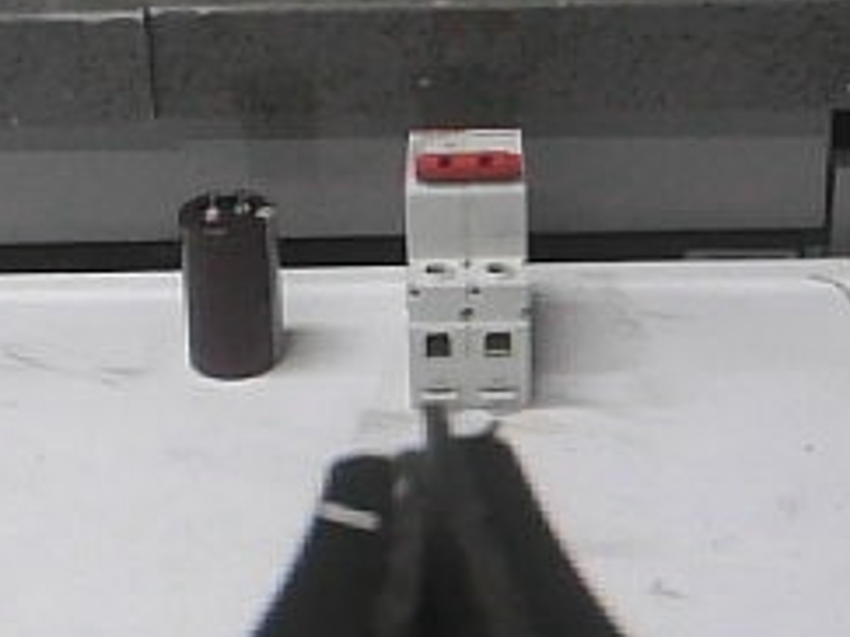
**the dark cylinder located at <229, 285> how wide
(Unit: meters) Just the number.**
0.029

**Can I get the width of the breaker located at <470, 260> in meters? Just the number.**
0.035

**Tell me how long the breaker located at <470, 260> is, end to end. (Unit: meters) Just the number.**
0.082

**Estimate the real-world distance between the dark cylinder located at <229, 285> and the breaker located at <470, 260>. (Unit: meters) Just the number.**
0.075

